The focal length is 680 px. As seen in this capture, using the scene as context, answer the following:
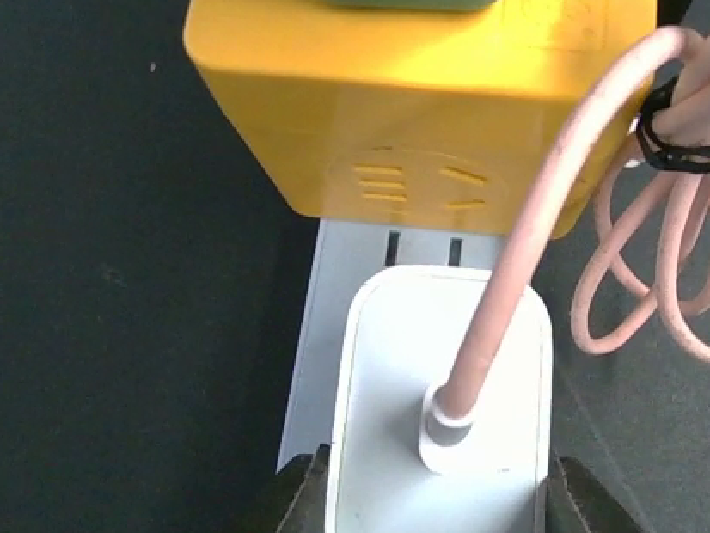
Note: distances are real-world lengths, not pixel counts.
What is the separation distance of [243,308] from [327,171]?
6.4cm

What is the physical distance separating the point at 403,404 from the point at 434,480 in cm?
1.0

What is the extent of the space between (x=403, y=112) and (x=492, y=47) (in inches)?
0.57

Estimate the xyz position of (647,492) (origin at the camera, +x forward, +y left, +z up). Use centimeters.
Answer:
(14.3, -6.4, -5.0)

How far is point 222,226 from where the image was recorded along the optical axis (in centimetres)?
17.1

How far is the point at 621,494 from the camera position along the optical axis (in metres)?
0.143

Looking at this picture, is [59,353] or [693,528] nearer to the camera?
[693,528]

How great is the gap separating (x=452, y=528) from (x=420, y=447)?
0.035ft

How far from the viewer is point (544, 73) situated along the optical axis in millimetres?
79

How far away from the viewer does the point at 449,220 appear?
123 mm

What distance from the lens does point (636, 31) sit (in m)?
0.078

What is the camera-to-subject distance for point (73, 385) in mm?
164

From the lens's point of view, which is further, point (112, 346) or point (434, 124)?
point (112, 346)

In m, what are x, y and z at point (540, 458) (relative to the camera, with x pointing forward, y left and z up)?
(0.084, -0.024, -0.025)

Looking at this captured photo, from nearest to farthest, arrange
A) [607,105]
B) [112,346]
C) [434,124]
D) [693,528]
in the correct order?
[607,105]
[434,124]
[693,528]
[112,346]

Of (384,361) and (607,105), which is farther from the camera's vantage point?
(384,361)

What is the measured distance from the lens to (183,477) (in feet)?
0.510

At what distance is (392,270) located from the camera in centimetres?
9.4

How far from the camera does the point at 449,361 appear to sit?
89 mm

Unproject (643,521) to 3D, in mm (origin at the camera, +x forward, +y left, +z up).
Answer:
(141, -63, -56)

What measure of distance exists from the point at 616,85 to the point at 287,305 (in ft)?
0.370

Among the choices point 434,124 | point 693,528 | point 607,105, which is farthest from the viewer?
point 693,528

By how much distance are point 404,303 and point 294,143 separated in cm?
3.0
